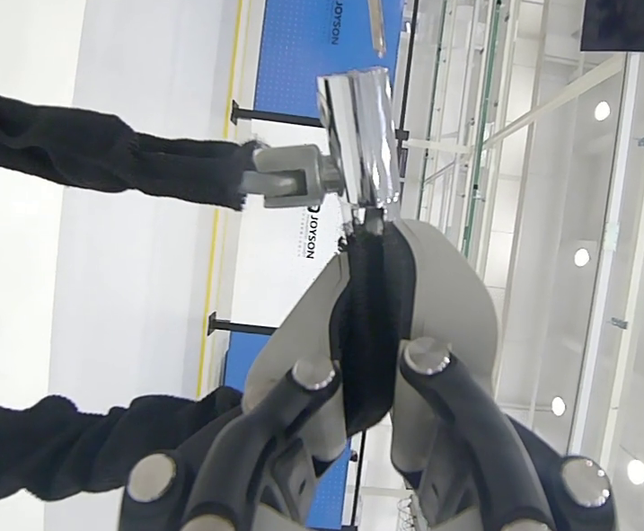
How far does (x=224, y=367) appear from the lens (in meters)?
3.206

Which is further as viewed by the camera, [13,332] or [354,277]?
[13,332]

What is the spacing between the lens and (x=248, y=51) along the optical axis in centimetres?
275.7

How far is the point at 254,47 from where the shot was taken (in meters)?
2.740

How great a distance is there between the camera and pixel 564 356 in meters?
4.046

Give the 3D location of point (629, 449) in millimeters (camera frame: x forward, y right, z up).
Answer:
(3561, 2807, -1717)

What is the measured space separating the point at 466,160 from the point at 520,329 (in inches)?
81.30

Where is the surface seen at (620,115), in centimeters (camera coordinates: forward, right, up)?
(303.2, 233.5, 118.1)

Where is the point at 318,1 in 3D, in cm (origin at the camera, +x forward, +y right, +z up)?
(263.1, -2.2, 160.7)

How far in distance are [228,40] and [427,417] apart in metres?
2.810

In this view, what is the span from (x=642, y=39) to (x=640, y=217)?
58.70 inches

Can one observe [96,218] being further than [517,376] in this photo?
No

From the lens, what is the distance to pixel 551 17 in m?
3.962

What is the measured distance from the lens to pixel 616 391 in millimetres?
3441

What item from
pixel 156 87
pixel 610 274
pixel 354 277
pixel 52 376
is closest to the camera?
pixel 354 277

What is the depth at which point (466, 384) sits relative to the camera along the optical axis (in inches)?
3.18

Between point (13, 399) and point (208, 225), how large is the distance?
2.304 m

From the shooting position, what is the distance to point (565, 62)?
155.50 inches

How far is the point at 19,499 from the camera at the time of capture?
1.436ft

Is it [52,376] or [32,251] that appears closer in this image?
[32,251]

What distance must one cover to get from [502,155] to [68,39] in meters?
4.977

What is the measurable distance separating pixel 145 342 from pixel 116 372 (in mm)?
232

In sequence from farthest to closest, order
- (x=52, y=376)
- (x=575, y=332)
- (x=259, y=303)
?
(x=575, y=332) > (x=259, y=303) > (x=52, y=376)
